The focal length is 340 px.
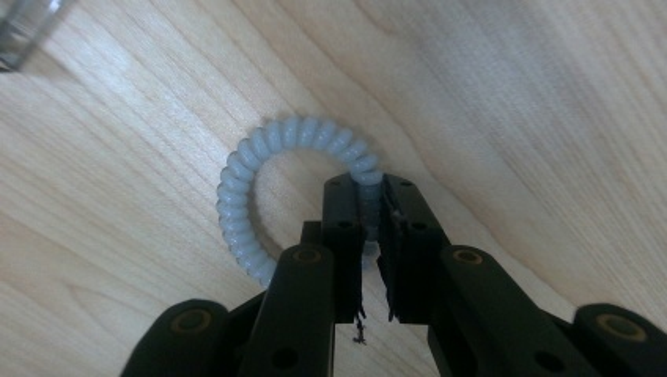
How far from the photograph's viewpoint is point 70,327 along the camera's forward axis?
11.8cm

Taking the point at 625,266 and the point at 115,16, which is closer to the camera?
the point at 115,16

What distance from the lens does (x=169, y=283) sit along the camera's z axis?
115mm

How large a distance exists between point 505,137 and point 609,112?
0.113ft

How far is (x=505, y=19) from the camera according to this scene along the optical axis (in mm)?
97

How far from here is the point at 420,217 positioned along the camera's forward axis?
0.250 ft

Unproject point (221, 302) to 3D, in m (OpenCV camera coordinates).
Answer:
(-0.039, 0.040, 0.119)

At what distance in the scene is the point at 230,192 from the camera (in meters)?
0.09

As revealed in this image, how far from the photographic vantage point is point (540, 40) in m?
0.10

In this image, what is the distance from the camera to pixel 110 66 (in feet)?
0.30

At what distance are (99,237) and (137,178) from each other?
2.5 cm

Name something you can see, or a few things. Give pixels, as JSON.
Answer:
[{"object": "pale blue spiral hair tie", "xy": [260, 189]}]

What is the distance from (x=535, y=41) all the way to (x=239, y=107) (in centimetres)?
8.9

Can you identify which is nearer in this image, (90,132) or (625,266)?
(90,132)

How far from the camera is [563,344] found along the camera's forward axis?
0.05m

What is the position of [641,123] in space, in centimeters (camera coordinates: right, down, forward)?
(10.0, -2.1, 11.1)

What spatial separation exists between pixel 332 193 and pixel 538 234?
0.08 metres

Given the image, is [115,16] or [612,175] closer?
[115,16]
